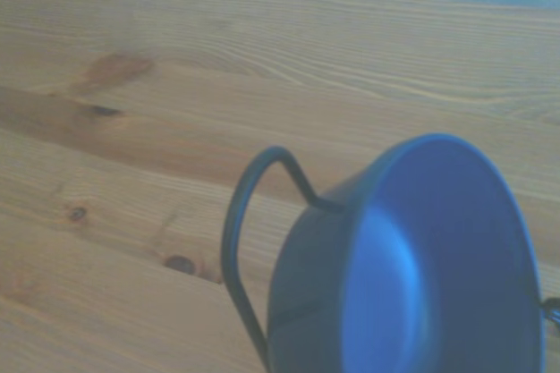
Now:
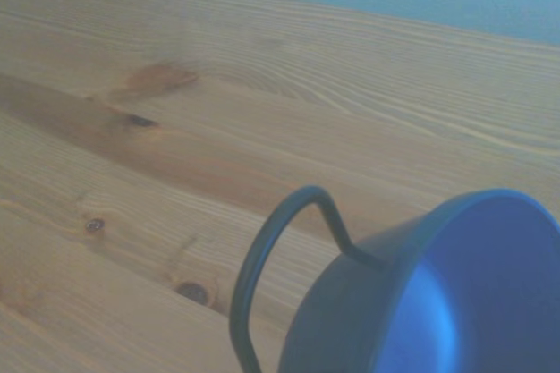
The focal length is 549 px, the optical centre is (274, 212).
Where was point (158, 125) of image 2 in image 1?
[123, 113]
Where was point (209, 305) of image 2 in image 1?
[197, 274]
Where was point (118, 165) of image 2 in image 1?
[90, 155]
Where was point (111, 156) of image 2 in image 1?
[82, 148]
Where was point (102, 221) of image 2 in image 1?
[84, 209]
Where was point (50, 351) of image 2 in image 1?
[55, 333]
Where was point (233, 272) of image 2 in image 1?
[214, 241]
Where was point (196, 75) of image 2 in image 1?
[152, 62]
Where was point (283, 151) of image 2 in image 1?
[245, 126]
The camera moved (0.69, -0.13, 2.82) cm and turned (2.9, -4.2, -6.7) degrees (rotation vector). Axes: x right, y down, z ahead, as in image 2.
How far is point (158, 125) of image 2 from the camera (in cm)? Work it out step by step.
Match in image 1: (123, 113)
Lens distortion: small
Corrected for the turn = (123, 113) rotated by (-2.9, 4.2, 6.7) degrees = (177, 129)
Parallax in x = 177 - 158 = 19 px
Pixels from centre = 177 - 274 = -97 px
Depth = (focal length × move right - pixels from centre × move ahead) / parallax = (549 × 0.69 - (-97) × 2.82) / 19 = (378.81 - (-273.54)) / 19 = 652.35 / 19 = 34.3 cm
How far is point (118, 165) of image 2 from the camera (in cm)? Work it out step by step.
Match in image 1: (90, 155)
Lens distortion: small
Corrected for the turn = (90, 155) rotated by (-2.9, 4.2, 6.7) degrees = (140, 166)
Parallax in x = 140 - 118 = 22 px
Pixels from centre = 140 - 274 = -134 px
Depth = (focal length × move right - pixels from centre × move ahead) / parallax = (549 × 0.69 - (-134) × 2.82) / 22 = (378.81 - (-377.88)) / 22 = 756.69 / 22 = 34.4 cm
